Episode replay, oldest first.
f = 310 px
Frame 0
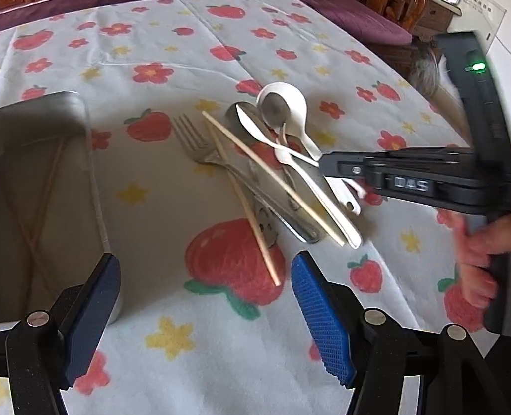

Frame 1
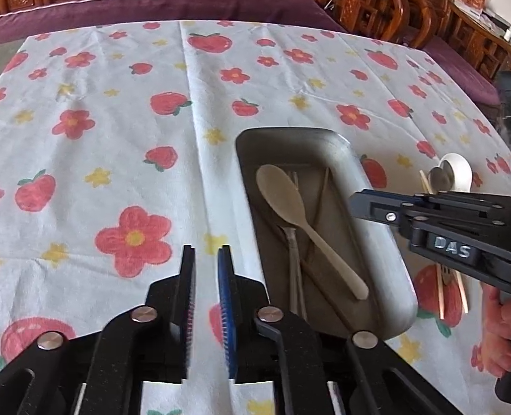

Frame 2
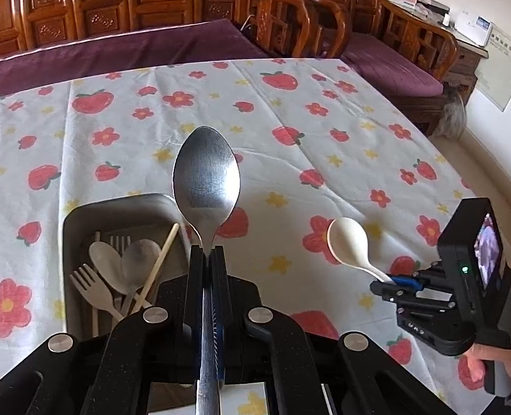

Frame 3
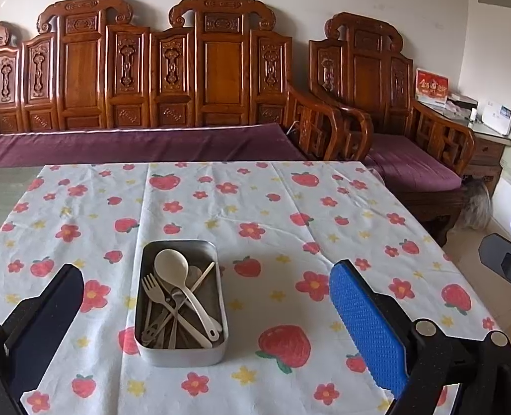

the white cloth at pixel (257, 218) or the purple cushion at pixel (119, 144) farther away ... The purple cushion
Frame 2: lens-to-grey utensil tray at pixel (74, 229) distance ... 10.8 in
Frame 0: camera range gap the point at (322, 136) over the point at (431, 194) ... 7.6 in
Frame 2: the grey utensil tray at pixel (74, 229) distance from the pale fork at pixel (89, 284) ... 2.5 in
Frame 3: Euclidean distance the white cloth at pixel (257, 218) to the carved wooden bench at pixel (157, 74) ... 40.0 in
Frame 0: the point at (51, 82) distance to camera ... 12.3 in
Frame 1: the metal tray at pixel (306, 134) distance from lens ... 11.9 in
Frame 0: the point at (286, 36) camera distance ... 19.6 in
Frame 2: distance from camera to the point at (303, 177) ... 17.1 in
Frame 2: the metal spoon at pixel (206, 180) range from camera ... 5.1 in
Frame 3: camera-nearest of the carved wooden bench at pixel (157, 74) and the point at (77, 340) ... The point at (77, 340)
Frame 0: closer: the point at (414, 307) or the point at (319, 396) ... The point at (319, 396)
